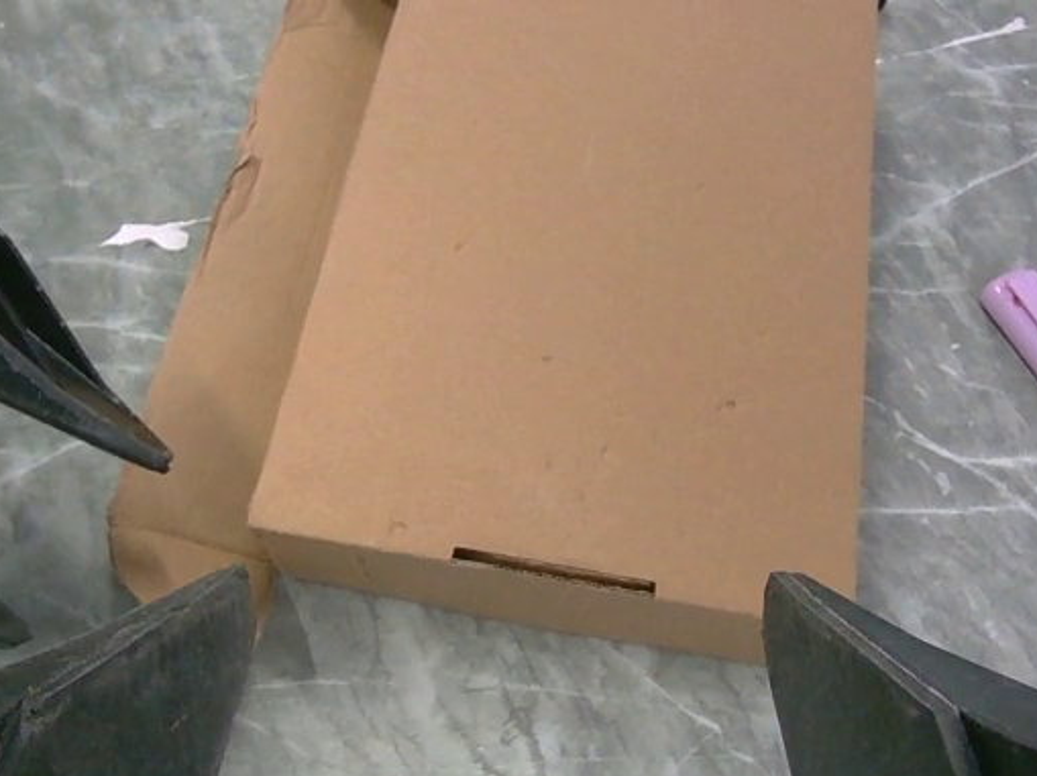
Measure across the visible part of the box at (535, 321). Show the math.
Real span ≈ 23.8 cm
Endpoints: (184, 310), (864, 333)
Span in pixels = √((864 − 184)² + (333 − 310)²) = 680 px
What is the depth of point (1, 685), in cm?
9.6
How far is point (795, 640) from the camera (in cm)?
12.9
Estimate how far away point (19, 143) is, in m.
0.365
